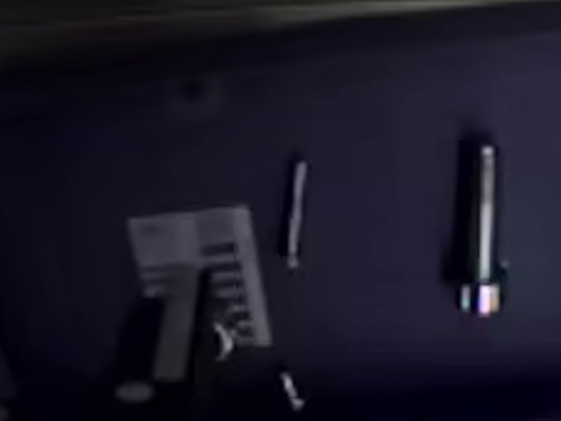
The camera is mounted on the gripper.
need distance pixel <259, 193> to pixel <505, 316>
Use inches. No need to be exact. around 3 inches
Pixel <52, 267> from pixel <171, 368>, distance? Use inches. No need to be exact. around 6 inches
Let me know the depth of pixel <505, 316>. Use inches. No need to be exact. around 11 inches
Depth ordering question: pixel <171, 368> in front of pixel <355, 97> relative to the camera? yes
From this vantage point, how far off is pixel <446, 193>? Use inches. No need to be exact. around 11 inches
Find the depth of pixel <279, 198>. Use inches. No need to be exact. around 11 inches
